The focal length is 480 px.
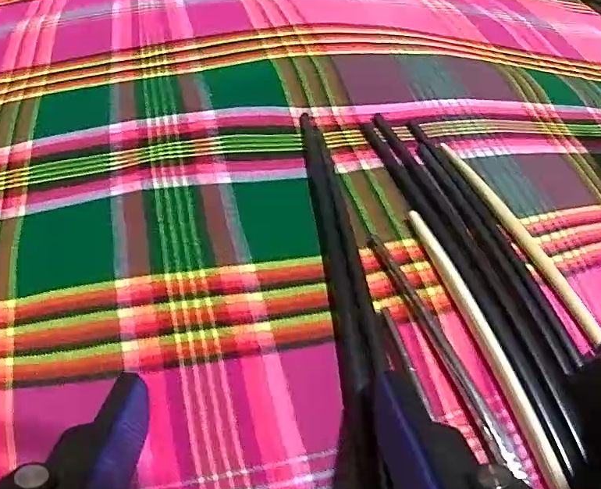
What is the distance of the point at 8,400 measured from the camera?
0.11 metres

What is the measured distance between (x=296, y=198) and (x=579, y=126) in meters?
0.19

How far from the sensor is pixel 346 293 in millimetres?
149

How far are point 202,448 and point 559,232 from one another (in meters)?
0.16

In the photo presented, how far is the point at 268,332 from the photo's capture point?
0.454ft

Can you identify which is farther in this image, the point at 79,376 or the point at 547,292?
the point at 547,292

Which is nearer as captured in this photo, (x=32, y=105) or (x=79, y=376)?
(x=79, y=376)

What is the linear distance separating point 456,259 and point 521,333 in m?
0.04

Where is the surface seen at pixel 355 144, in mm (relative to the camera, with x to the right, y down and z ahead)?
(23, -41, 197)

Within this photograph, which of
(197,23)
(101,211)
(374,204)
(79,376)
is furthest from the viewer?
(197,23)

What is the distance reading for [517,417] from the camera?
5.11 inches

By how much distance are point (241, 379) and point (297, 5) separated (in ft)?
0.75

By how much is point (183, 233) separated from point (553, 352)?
131 mm

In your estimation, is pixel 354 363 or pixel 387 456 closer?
pixel 387 456

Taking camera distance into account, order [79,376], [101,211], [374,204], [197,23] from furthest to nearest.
[197,23]
[374,204]
[101,211]
[79,376]

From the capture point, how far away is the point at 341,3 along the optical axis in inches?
10.97

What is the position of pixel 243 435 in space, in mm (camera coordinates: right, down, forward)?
(-14, 50, 118)

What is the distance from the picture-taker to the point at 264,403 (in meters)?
0.12

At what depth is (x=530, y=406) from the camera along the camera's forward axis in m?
0.13

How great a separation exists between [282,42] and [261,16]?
1.29 inches

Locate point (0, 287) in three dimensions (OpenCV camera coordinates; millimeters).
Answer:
(-95, 13, 131)

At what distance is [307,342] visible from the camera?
0.14m

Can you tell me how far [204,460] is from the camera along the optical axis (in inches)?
4.41
